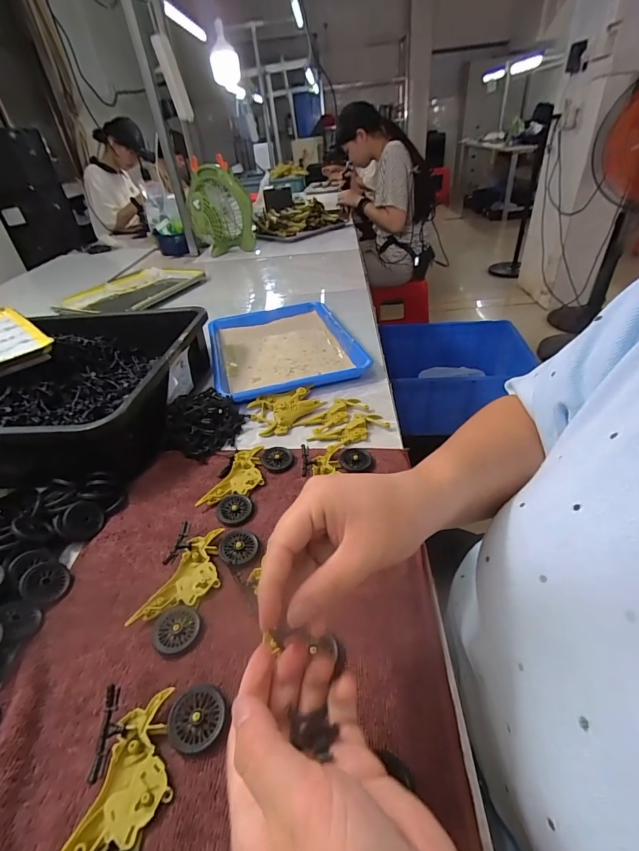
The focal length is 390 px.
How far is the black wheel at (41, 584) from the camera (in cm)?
35.5
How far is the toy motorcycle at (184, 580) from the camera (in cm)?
34.7
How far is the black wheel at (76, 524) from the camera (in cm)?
40.7
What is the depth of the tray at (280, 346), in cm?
72.6
